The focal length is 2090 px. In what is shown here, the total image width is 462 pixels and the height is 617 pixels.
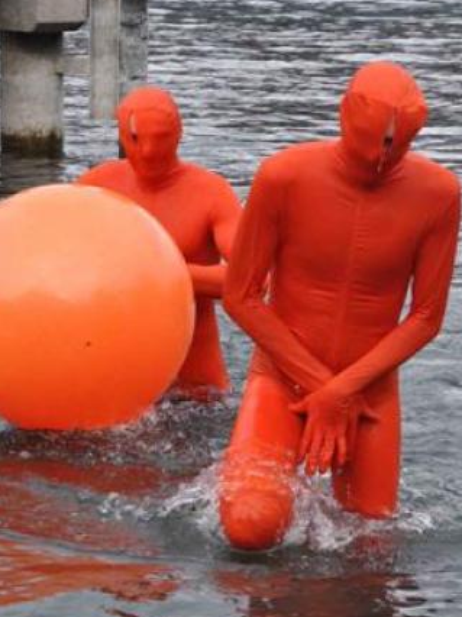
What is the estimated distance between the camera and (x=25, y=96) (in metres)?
18.0

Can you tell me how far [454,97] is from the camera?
24699mm

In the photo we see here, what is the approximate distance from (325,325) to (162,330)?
1292 mm

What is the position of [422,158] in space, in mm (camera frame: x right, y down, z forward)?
(747, -585, 8149)

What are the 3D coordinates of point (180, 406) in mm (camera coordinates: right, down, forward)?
(-257, 495, 10583)

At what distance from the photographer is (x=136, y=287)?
9.29 metres

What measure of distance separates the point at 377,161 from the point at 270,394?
1096 millimetres

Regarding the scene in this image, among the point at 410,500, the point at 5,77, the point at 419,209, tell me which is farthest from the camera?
the point at 5,77

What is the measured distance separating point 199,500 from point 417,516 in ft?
3.13

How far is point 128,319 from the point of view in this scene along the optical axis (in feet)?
30.4

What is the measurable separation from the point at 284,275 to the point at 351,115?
892mm

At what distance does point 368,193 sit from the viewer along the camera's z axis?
8.03 m

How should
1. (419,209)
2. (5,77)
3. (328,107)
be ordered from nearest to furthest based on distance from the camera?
1. (419,209)
2. (5,77)
3. (328,107)

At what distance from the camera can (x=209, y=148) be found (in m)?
20.2

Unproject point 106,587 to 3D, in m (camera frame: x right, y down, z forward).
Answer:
(-0.49, 1.10, 8.26)

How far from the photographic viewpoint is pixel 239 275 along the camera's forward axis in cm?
806

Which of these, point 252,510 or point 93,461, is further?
point 93,461

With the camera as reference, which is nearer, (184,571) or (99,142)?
(184,571)

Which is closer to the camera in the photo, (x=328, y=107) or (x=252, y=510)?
(x=252, y=510)

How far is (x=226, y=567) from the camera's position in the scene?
8.45 m

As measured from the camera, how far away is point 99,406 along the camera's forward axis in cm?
947

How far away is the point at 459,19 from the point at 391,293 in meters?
27.2

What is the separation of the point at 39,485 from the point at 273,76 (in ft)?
58.1
